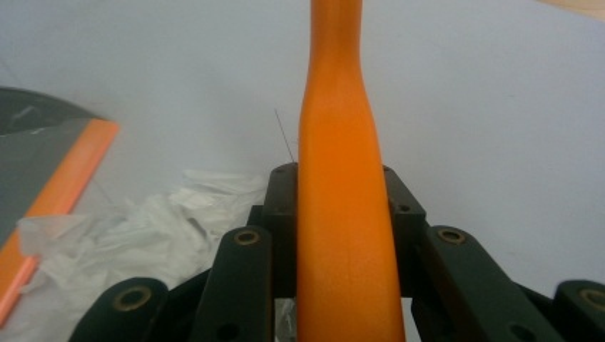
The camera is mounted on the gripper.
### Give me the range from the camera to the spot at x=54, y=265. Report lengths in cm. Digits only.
13.7

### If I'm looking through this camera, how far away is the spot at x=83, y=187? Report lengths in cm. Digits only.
17.1

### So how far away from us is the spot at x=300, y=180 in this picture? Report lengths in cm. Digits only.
8.5

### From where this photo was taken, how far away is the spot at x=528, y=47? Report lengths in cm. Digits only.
19.8

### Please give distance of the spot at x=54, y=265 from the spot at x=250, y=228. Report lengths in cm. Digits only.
11.8

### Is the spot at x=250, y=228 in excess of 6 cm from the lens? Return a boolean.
True

